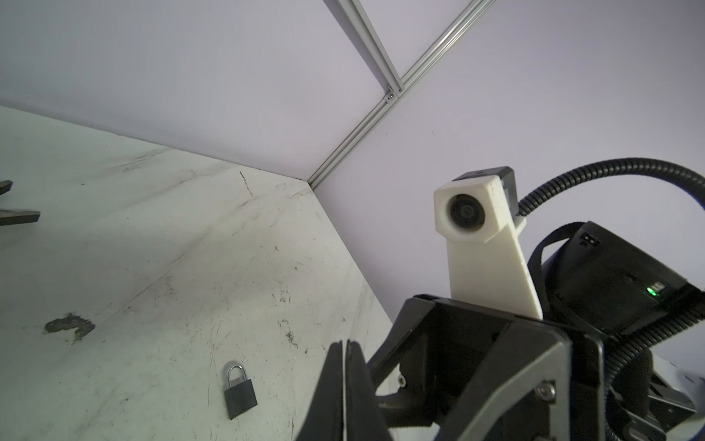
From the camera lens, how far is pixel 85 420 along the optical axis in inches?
7.91

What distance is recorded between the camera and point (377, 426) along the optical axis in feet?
0.20

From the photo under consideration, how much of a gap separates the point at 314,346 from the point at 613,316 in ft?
1.25

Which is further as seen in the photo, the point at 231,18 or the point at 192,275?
the point at 231,18

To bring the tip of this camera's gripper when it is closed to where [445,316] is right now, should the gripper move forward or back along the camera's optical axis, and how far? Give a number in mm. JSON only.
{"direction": "forward", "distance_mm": 62}

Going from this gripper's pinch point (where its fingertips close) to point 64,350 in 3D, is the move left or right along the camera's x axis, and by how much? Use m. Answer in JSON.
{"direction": "left", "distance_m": 0.244}

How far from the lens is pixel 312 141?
2.326 ft

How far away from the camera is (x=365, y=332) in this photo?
56.0 cm

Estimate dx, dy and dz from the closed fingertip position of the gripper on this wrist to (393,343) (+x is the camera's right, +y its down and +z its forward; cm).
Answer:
(2.6, 1.2, 3.8)

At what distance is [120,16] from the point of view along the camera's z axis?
31.0 centimetres

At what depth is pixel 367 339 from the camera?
0.55 meters

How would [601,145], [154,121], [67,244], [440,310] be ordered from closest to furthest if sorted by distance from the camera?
[440,310] → [67,244] → [154,121] → [601,145]

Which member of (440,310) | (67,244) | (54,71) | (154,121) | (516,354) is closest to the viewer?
(516,354)

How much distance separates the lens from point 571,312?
0.17 m

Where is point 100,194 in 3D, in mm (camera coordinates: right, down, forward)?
(-312, -26, 315)

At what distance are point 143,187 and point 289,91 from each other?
32.6cm

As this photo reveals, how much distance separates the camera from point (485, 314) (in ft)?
0.46

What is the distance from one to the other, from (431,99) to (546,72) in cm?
25.7

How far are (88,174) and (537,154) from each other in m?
0.84

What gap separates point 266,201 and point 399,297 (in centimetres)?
46.4

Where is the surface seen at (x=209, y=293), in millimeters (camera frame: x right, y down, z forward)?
(-190, 99, 344)

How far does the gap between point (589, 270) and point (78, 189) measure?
508 millimetres

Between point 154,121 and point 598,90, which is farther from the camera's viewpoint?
point 598,90

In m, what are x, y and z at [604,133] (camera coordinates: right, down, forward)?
(0.562, -0.170, 0.540)

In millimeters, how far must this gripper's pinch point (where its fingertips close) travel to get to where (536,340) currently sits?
88

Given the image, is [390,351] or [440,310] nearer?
[390,351]

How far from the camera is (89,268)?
10.33 inches
